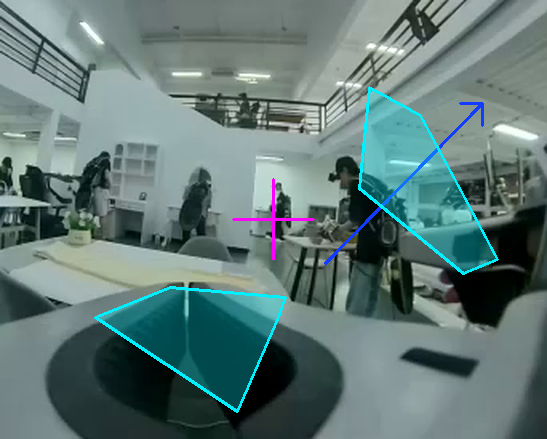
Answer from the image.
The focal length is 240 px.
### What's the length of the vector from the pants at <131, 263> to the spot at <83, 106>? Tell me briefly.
roughly 5.33 meters

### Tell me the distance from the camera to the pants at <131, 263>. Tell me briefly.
0.92 meters, roughly.

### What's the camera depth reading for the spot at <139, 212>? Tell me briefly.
4.35 meters or so.

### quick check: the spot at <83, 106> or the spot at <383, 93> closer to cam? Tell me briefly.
Going with the spot at <383, 93>.

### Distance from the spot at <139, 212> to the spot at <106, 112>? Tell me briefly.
roughly 2.38 meters

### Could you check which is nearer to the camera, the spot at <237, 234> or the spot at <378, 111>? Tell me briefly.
The spot at <378, 111> is closer.

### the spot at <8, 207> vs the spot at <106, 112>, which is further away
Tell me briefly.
The spot at <106, 112> is further.

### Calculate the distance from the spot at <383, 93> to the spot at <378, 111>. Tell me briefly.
I get 0.34 meters.

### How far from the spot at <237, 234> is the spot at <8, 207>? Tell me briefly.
Just about 3.79 meters.

